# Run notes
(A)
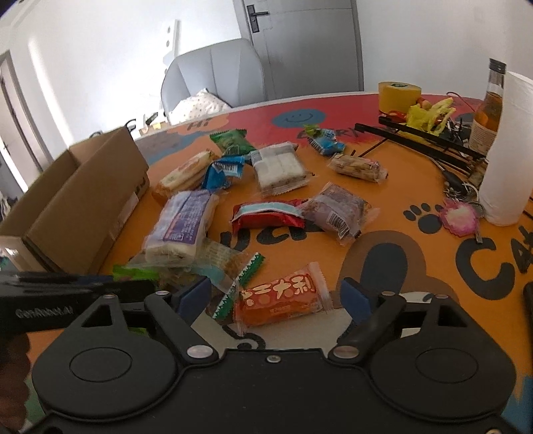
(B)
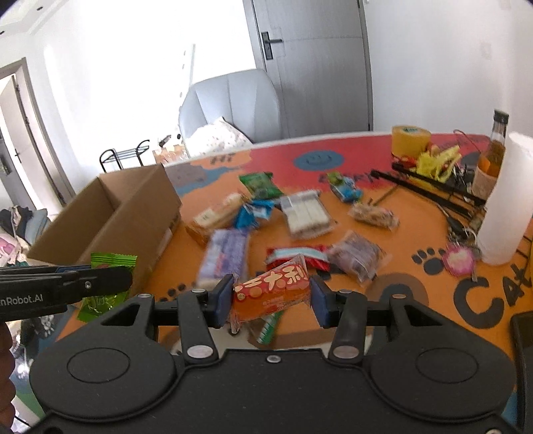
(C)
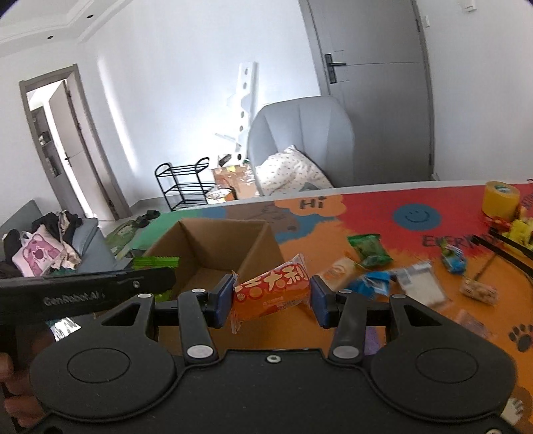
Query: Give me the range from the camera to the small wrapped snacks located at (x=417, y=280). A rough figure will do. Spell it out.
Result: Twenty-six centimetres.
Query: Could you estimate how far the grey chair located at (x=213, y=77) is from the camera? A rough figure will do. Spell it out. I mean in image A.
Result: Ninety-five centimetres.
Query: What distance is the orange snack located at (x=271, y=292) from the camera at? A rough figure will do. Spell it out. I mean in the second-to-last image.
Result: Thirteen centimetres.
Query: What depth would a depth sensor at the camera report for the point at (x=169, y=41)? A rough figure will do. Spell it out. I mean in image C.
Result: One hundred sixty-five centimetres.
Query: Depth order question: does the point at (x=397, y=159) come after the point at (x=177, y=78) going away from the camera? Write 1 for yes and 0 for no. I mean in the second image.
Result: 0
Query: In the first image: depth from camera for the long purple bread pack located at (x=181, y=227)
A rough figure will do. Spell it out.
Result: Eighteen centimetres.
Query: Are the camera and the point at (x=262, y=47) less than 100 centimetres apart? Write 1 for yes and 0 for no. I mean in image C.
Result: 0
